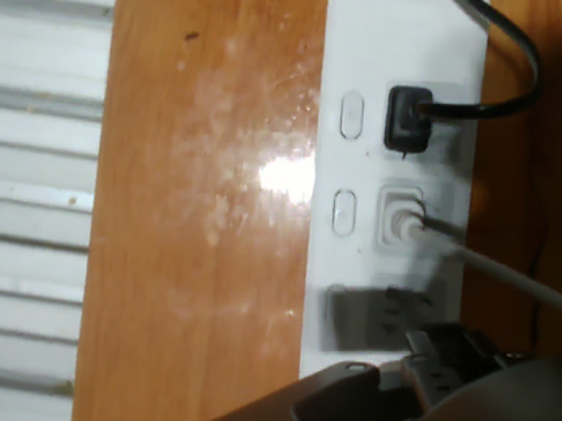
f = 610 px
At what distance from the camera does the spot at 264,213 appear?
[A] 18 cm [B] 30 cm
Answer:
[B]
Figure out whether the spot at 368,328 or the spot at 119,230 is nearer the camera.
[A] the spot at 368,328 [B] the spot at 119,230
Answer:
[A]
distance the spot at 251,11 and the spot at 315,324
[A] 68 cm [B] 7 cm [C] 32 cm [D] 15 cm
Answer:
[D]
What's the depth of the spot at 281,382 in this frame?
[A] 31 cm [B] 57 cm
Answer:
[A]
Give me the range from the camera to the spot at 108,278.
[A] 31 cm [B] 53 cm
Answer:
[A]
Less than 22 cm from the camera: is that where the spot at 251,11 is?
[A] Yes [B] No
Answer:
[B]
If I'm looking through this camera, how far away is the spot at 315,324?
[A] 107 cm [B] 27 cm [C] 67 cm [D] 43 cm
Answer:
[B]
